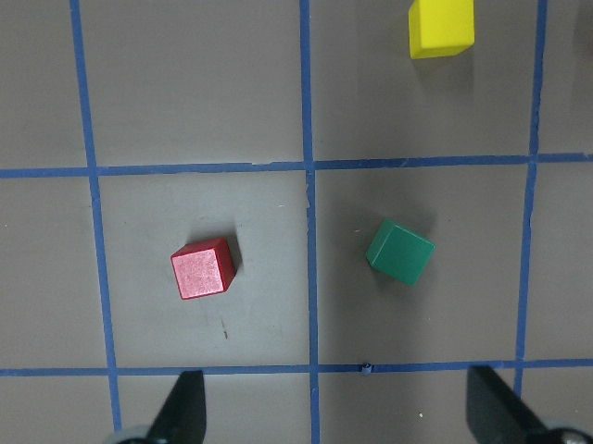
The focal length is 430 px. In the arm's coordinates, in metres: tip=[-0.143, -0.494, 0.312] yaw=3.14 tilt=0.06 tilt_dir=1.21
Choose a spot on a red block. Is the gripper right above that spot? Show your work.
Red block: at (202, 267)
Where the gripper would land: (316, 228)
Offset right in the picture ≈ -0.117 m
Offset up in the picture ≈ -0.031 m
Picture right, in the arm's axes = (cos(yaw), sin(yaw)) = (cos(3.14), sin(3.14)) = (-1.000, 0.002)
Picture up, in the arm's axes = (-sin(yaw), cos(yaw)) = (-0.002, -1.000)
Move = offset right · picture right + offset up · picture up = -0.117 · (-1.000, 0.002) + (-0.031) · (-0.002, -1.000) = (0.117, 0.031) m
Target = tip + move = (-0.143, -0.494) + (0.117, 0.031) = (-0.026, -0.463) m
Length of the move = √(0.117² + 0.031²) = 0.121 m
Lined up (within 0.02 m)? 0.121 ≥ 0.02, so no
